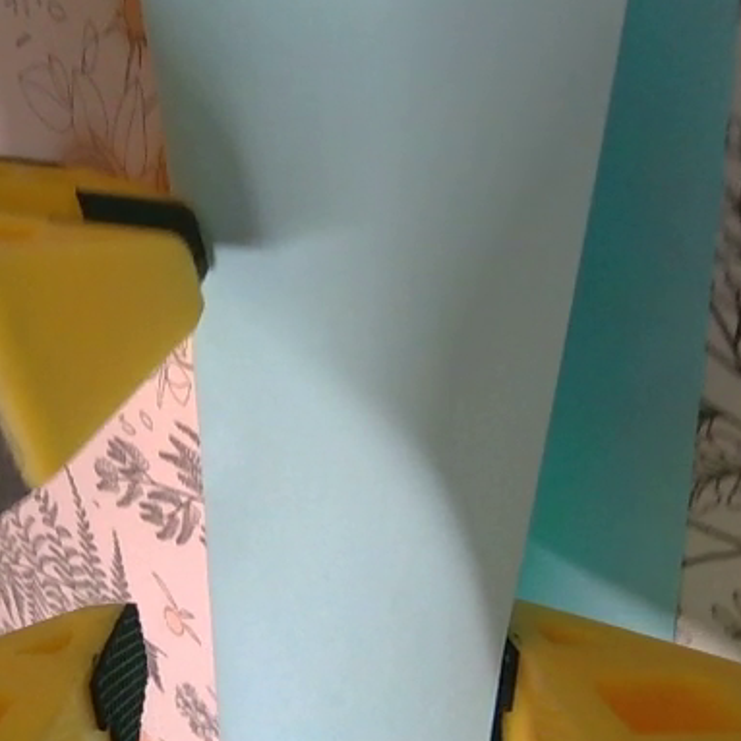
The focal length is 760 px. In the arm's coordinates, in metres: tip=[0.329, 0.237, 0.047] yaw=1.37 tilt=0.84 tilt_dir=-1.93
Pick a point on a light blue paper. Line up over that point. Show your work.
Light blue paper: pixel (606, 546)
Where the gripper would land: (468, 531)
Error right in the image ≈ 0.021 m
Error up in the image ≈ 0.006 m
Image right, in the arm's axes = (cos(yaw), sin(yaw)) = (cos(1.37), sin(1.37)) = (0.199, 0.980)
Image up, in the arm's axes = (-sin(yaw), cos(yaw)) = (-0.980, 0.199)
Move = error right × image right + error up × image up = 0.021 × (0.199, 0.980) + 0.006 × (-0.980, 0.199) = (-0.002, 0.022) m
Goal = tip + move = (0.329, 0.237) + (-0.002, 0.022) = (0.327, 0.259) m
Distance to move = √((-0.002)² + 0.022²) = 0.022 m
Lined up already (within 0.02 m)? 0.022 ≥ 0.02, so no
